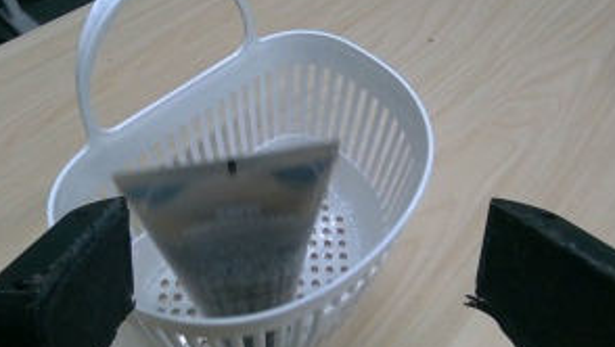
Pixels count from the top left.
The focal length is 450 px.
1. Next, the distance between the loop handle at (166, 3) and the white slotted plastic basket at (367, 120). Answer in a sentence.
Measured point to point, the loop handle at (166, 3) and the white slotted plastic basket at (367, 120) are 27.5 cm apart.
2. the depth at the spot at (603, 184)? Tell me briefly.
The camera depth at the spot at (603, 184) is 31.6 cm.
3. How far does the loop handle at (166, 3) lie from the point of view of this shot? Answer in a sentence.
The camera sees the loop handle at (166, 3) at a depth of 41.9 cm.
